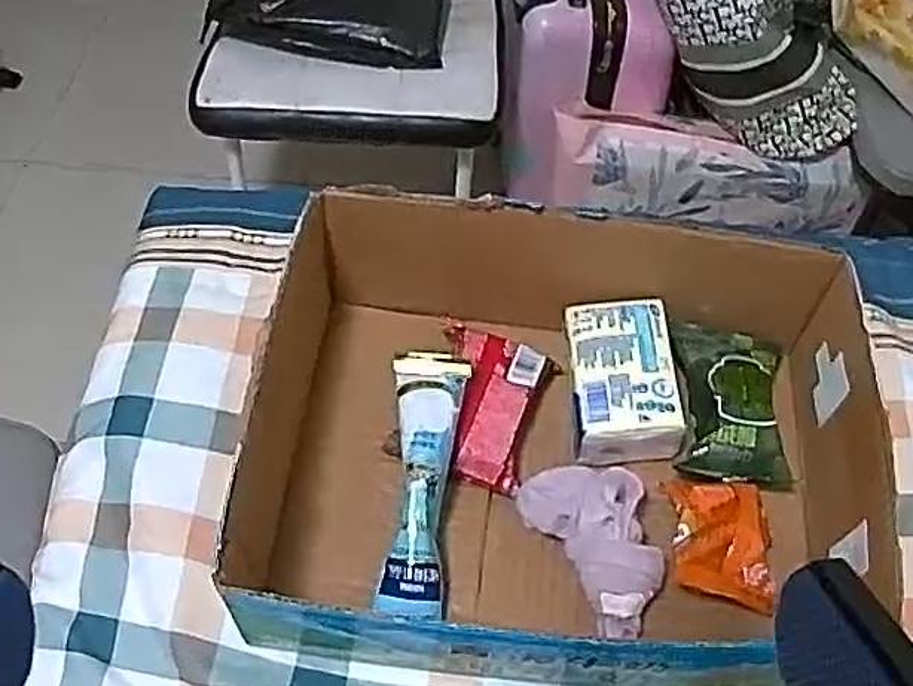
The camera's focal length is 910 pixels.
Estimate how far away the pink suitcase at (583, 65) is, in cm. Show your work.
True size ≈ 23.3 cm
Edges: (511, 64), (672, 67)
Apparent size = √((672 - 511)² + (67 - 64)²) = 161 px
Distance from the camera = focal length · true size / apparent size = 910 · 23.3 / 161 = 131.7 cm
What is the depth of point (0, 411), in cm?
140.3
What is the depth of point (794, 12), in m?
1.210
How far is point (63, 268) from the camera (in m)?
1.587
